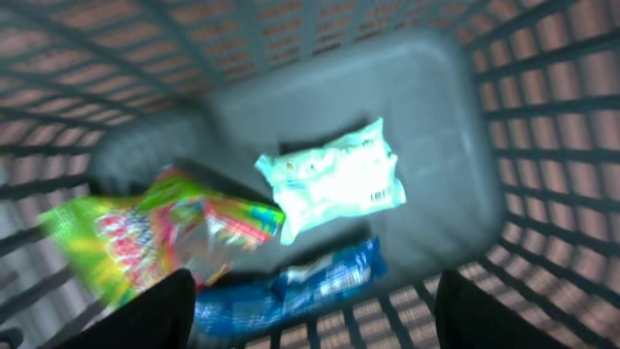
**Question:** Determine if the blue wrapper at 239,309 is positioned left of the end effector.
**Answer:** yes

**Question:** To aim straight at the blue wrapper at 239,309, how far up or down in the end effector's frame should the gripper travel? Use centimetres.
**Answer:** 16.1 cm down

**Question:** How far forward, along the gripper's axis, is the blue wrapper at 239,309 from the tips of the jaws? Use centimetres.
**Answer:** 13.0 cm

